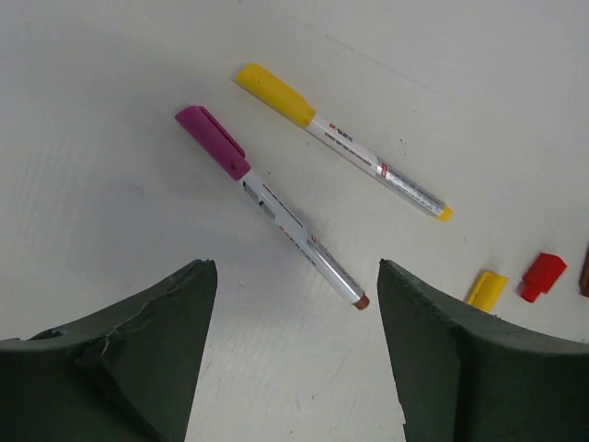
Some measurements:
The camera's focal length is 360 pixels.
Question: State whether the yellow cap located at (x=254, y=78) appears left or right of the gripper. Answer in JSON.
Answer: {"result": "left"}

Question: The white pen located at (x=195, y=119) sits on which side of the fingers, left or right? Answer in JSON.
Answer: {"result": "left"}

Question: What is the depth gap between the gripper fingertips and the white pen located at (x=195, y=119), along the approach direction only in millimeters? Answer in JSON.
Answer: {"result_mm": 66}

